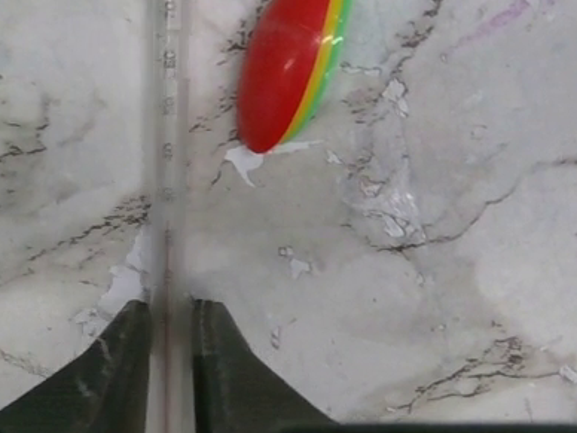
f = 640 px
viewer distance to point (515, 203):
15 cm
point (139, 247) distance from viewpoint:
14 cm
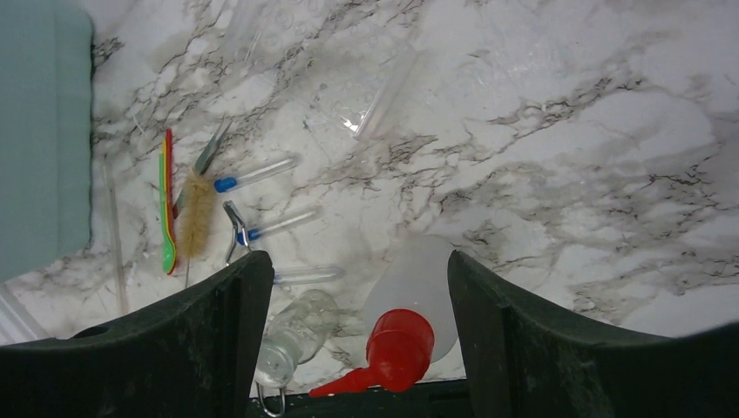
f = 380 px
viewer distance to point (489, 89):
28 cm
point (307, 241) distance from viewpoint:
34 cm
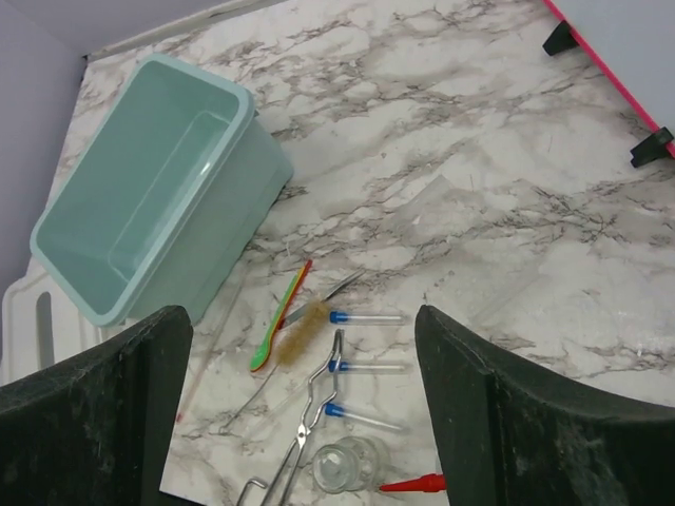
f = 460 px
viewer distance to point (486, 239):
46 cm
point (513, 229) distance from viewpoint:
46 cm
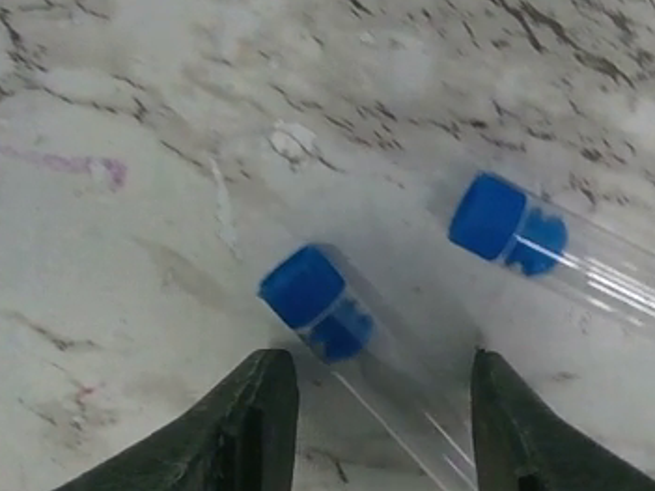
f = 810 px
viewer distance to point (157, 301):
15 cm
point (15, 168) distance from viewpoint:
15 cm
